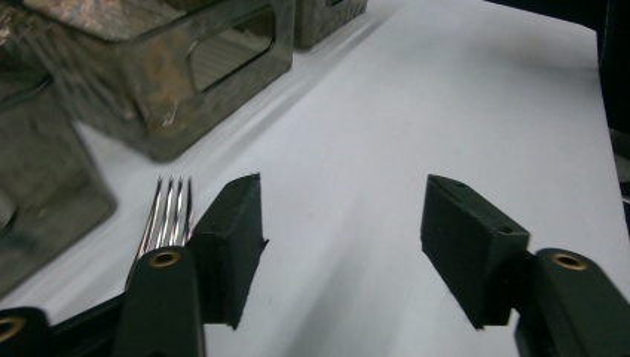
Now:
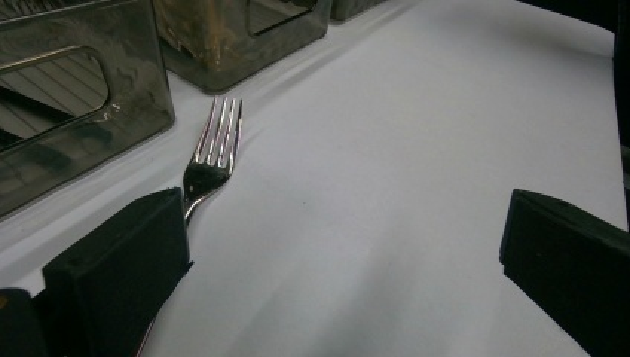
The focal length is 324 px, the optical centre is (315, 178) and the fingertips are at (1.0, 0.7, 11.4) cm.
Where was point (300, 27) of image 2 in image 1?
[259, 67]
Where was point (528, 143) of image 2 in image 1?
[519, 182]
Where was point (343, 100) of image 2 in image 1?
[313, 150]
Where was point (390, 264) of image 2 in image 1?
out of view
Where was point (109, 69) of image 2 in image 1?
[8, 180]
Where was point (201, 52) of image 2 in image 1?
[141, 121]
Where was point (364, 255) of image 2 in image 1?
out of view
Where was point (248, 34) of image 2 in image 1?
[195, 92]
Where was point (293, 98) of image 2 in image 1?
[255, 156]
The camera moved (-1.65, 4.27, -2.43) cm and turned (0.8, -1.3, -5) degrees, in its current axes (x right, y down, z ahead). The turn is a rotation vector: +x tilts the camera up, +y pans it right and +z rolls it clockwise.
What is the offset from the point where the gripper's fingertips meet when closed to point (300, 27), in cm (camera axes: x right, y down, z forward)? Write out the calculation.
Match in image 1: (259, 67)
Lens distortion: small
With the camera's turn undone = (259, 67) rotated by (-0.8, 1.3, 5) degrees = (276, 68)
Parallax in y = 68 - 27 = 41 px
Pixels from centre = 68 - 178 = -110 px
Depth = (focal length × move down - pixels from centre × move ahead) / parallax = (324 × 4.27 - (-110) × (-2.43)) / 41 = (1383.48 - 267.3) / 41 = 1116.18 / 41 = 27.2 cm
Right of the camera = (x - centre x) × depth / focal length = (300 - 315) × 27.2 / 324 = -1.3 cm
Down from the camera = (y - centre y) × depth / focal length = (27 - 178) × 27.2 / 324 = -12.7 cm
Offset = (right, down, depth) - fingertips = (-1.3, -12.7, 27.2) - (1.0, 0.7, 11.4) = (-2.3, -13.4, 15.8) cm
Between the fingers? no
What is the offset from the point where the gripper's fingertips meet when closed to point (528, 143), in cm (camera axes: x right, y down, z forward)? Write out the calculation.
Match in image 1: (519, 182)
Lens distortion: small
With the camera's turn undone = (519, 182) rotated by (-0.8, 1.3, 5) degrees = (528, 205)
Parallax in y = 205 - 143 = 62 px
Pixels from centre = 205 - 178 = 27 px
Depth = (focal length × move down - pixels from centre × move ahead) / parallax = (324 × 4.27 - 27 × (-2.43)) / 62 = (1383.48 - (-65.61)) / 62 = 1449.09 / 62 = 23.4 cm
Right of the camera ≈ 15.6 cm
Down from the camera ≈ -2.6 cm
Offset = (right, down, depth) - fingertips = (15.6, -2.6, 23.4) - (1.0, 0.7, 11.4) = (14.6, -3.3, 12.0) cm
Between the fingers? no
